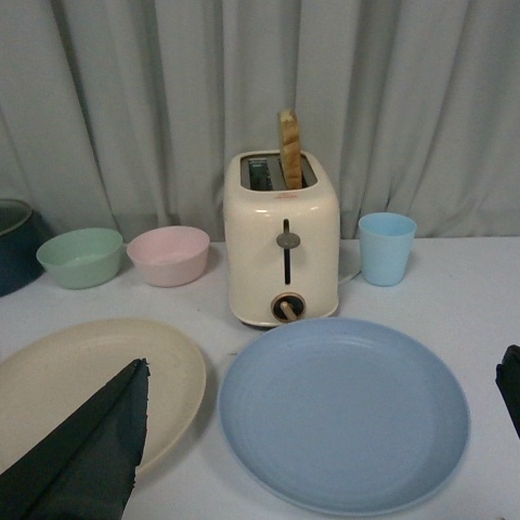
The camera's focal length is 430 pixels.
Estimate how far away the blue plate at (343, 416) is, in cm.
37.8
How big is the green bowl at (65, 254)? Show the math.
True size ~ 10.7 cm
Opposite edges: (44, 267), (122, 250)
Size in the image = sqrt((122 - 44)**2 + (267 - 250)**2) = 80 px
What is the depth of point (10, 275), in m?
0.612
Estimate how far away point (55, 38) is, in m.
0.544
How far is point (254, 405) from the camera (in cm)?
41.6
